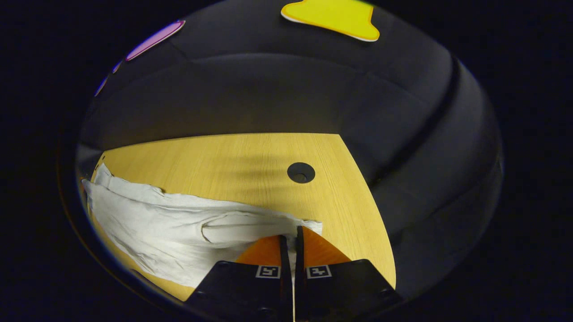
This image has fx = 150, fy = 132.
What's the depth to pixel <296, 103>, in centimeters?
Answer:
around 24.5 cm
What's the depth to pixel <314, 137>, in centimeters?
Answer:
around 31.7 cm
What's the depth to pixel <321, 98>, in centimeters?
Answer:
around 23.5 cm
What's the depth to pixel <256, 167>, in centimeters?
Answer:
around 24.2 cm
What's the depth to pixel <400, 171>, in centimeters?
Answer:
around 33.1 cm
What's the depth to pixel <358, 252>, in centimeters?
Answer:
around 13.8 cm
